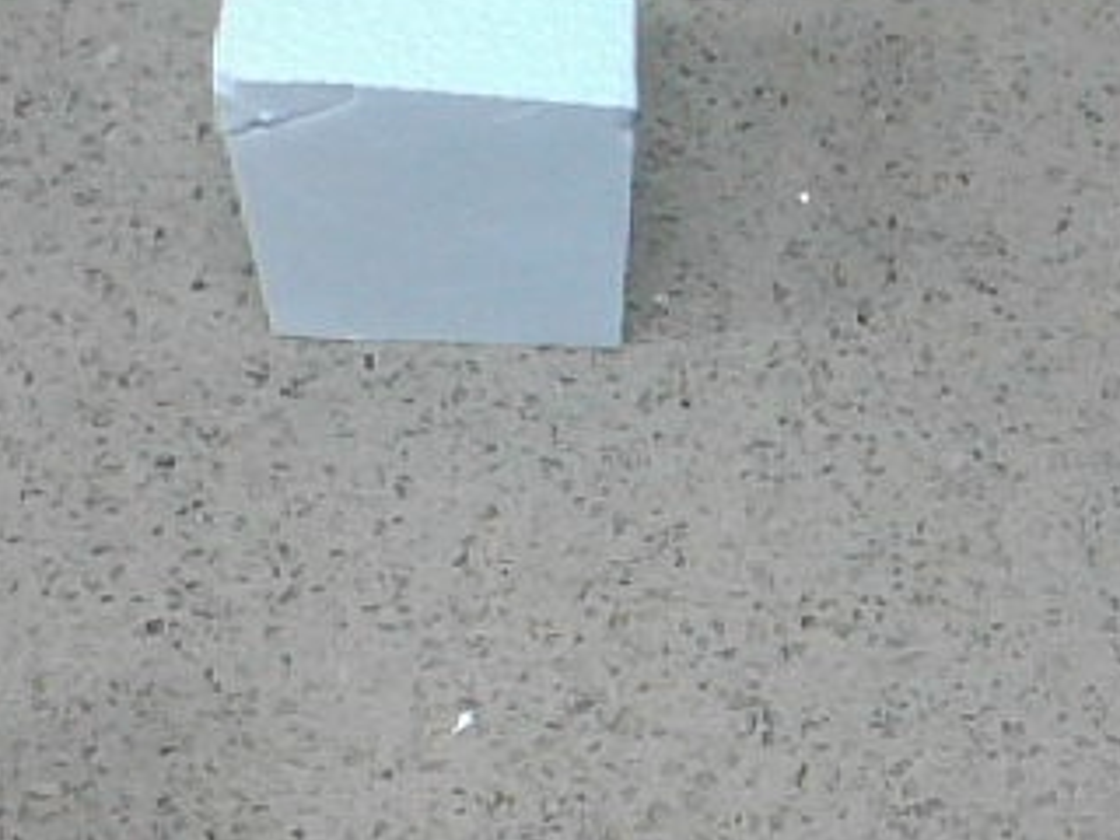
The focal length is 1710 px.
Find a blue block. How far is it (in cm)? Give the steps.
Position in the image: (421, 50)
Edges: (222, 120), (631, 120)
Span in pixels = 631 - 222 = 409 px
Real span ≈ 5.8 cm
Distance from the camera = focal length · real span / span in pixels = 1710 · 5.8 / 409 = 24.2 cm
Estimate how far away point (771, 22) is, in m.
0.337
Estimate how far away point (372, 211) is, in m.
0.266
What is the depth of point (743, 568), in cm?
28.4
